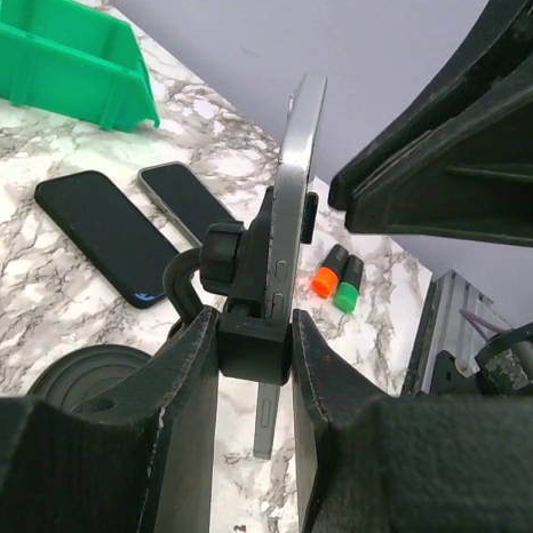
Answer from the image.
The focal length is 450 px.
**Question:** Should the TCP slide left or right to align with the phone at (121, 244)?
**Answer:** left

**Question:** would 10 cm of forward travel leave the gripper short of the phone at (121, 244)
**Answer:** yep

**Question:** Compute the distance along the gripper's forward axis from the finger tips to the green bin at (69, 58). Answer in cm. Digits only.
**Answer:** 35.8

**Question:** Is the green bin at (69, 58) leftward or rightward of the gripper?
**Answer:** left

